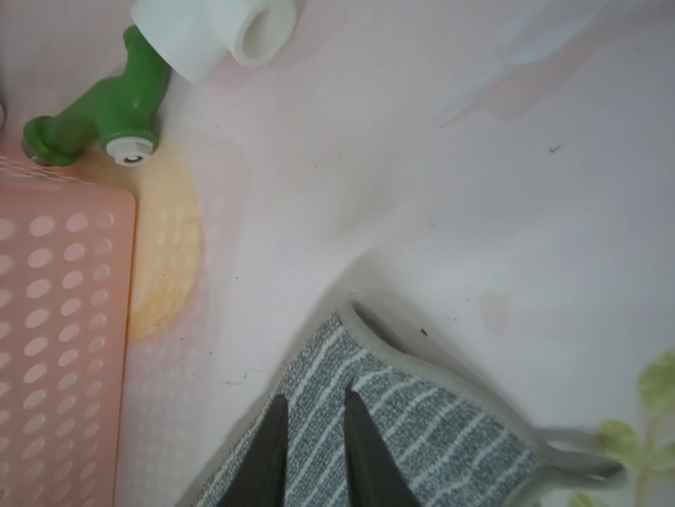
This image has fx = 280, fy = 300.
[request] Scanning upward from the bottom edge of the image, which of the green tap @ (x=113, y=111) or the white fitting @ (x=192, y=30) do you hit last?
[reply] the white fitting
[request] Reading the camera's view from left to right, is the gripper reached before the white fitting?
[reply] no
